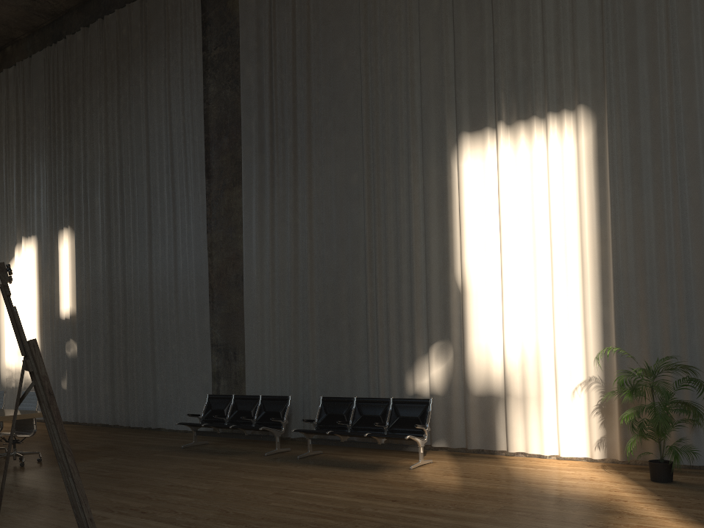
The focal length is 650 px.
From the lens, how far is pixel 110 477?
7.64m

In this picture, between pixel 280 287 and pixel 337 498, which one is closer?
pixel 337 498

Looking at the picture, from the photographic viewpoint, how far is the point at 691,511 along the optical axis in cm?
541

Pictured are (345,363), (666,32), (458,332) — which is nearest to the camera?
(666,32)

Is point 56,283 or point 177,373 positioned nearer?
point 177,373

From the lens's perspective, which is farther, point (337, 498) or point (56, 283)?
point (56, 283)

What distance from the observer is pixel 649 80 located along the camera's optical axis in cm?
797

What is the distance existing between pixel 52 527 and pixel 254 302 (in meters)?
6.11

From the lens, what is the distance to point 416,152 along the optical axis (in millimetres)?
9670

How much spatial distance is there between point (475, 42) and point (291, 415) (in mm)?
6187

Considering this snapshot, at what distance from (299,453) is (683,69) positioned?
22.6 feet

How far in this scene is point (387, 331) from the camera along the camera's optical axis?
31.6ft

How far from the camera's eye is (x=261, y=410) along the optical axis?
9.81m

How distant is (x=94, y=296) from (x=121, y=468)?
6329mm

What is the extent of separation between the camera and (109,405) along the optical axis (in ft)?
43.1

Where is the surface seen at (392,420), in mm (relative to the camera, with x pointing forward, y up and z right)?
(8458, -2081, 542)

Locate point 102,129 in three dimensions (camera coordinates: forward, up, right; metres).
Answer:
(13.99, 2.81, -5.25)

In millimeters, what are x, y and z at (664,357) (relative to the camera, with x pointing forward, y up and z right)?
(7471, -1088, 3625)

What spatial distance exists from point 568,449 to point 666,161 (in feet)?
11.8

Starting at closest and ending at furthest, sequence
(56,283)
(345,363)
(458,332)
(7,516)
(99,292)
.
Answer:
(7,516) < (458,332) < (345,363) < (99,292) < (56,283)

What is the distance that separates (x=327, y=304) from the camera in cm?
1027

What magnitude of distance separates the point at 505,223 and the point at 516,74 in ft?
6.40

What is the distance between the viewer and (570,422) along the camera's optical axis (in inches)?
314
